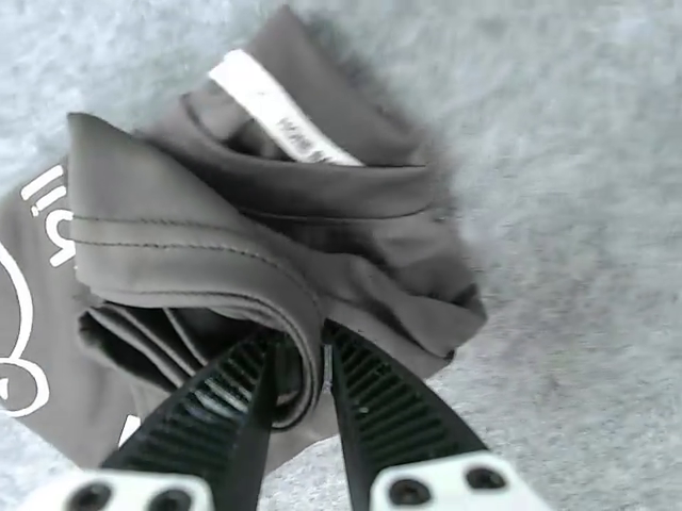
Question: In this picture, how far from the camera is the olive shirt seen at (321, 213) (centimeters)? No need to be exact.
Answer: around 16 cm

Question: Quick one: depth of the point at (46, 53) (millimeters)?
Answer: around 152 mm

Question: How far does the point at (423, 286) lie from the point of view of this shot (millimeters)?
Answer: around 168 mm

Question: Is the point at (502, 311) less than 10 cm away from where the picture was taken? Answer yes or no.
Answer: no

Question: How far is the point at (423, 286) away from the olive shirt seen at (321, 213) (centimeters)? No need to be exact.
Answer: around 4 cm

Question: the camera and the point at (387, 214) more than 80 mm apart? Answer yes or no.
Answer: yes

